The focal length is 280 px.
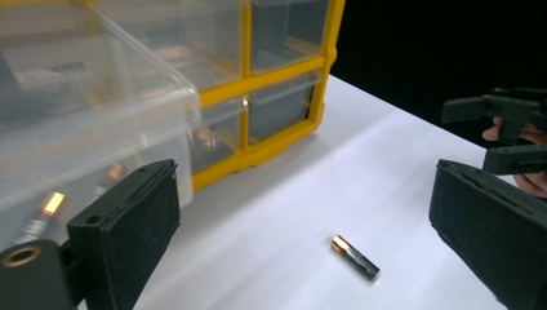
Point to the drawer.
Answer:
(97, 129)

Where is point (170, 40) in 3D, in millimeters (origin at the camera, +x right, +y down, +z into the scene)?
(-75, -84, 205)

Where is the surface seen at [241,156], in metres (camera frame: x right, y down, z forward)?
(-0.036, 0.003, 0.335)

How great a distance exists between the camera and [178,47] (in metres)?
0.212

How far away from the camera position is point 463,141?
44.0 cm

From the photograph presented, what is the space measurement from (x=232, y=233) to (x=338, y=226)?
0.369 ft

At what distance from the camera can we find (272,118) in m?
0.355

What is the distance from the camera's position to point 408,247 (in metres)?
0.288

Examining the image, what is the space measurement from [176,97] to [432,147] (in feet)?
1.376

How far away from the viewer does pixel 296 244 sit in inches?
10.97

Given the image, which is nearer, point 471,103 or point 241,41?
point 241,41

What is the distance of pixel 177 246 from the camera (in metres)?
0.265

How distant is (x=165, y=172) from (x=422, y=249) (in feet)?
0.954

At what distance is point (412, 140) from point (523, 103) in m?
0.162

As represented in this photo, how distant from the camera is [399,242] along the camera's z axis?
0.291 meters

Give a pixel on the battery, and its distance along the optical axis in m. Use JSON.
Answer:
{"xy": [355, 256], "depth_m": 0.264}

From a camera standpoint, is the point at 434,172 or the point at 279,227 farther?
the point at 434,172

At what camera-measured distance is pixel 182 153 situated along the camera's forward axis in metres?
0.142

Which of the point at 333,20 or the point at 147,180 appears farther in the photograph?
the point at 333,20
